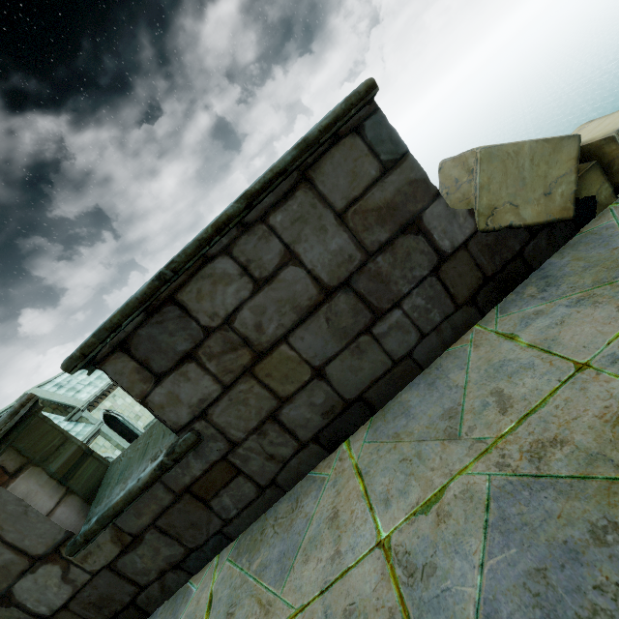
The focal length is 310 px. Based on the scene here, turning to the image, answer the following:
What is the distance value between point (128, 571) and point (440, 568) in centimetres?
212

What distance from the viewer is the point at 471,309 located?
2102mm

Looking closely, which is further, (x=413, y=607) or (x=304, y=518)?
(x=304, y=518)

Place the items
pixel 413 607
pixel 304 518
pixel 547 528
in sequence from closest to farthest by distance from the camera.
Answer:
pixel 547 528, pixel 413 607, pixel 304 518

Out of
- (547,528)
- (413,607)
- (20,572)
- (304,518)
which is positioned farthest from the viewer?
(20,572)

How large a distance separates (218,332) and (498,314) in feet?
5.95

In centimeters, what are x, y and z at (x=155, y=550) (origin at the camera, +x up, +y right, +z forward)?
(-165, -105, 211)

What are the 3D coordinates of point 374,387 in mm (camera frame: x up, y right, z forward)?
(-532, 446, 2115)

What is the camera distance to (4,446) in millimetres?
2033

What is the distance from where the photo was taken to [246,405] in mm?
2010

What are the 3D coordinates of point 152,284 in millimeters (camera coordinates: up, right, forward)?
(140, -893, 1759)

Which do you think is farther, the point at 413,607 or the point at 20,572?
the point at 20,572

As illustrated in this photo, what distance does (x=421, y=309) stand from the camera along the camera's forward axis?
2.05m

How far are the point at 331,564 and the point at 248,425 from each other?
877 millimetres

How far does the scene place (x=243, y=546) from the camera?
2.07 m

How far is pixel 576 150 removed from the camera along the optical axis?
1928 millimetres

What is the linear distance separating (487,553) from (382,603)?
472 millimetres

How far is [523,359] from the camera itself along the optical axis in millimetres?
1643

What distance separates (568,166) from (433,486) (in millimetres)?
2081

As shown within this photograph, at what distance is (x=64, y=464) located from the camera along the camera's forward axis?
88.8 inches

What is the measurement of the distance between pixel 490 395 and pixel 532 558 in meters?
0.73

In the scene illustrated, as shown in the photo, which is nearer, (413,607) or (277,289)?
(413,607)

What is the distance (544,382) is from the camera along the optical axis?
1.46 metres
